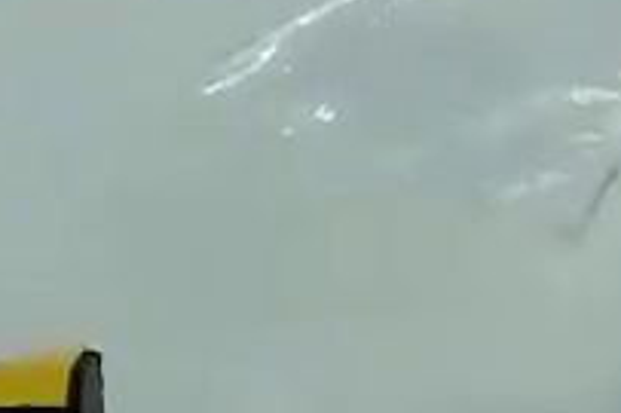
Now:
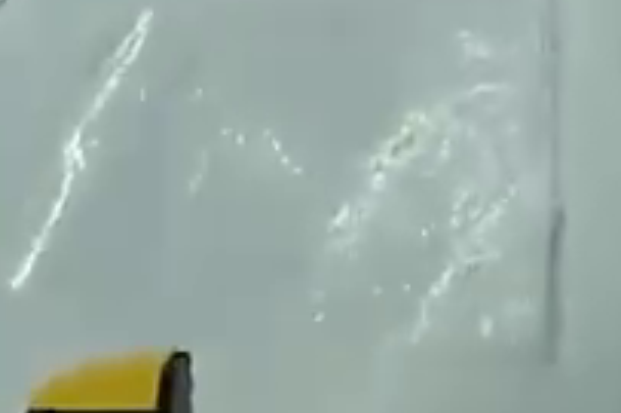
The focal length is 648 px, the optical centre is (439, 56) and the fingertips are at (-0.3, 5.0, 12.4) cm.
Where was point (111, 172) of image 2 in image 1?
[280, 76]
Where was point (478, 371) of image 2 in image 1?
[512, 251]
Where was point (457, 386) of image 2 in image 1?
[493, 264]
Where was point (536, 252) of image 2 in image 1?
[587, 192]
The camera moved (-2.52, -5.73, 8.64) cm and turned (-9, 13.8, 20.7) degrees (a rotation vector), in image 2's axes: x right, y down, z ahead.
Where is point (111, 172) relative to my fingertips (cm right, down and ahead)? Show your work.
In image 1: (280, 76)
Lens distortion: too large to triangulate
Depth by eye: about 26.6 cm
Right of the camera: about -15.0 cm
Down from the camera: about 5.3 cm
Offset = (right, down, depth) - fingertips = (-15.0, 5.3, 26.6) - (-0.3, 5.0, 12.4) = (-14.7, 0.3, 14.2) cm
If I closed now, would that point be between the fingertips? no
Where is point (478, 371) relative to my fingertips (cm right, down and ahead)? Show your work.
In image 1: (512, 251)
Lens distortion: too large to triangulate
Depth by eye: about 17.1 cm
Right of the camera: about 1.1 cm
Down from the camera: about 9.1 cm
Offset = (right, down, depth) - fingertips = (1.1, 9.1, 17.1) - (-0.3, 5.0, 12.4) = (1.4, 4.1, 4.7) cm
If I closed now, would that point be between the fingertips? no
